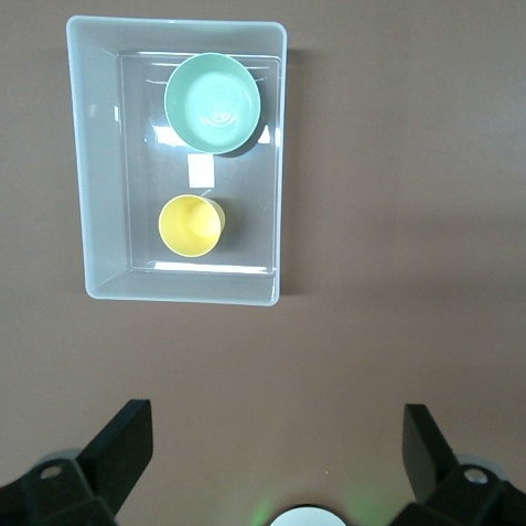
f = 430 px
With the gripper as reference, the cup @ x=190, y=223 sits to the left.
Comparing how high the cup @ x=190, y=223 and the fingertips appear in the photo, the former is higher.
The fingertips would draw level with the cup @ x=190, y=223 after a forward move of 15.9 in.
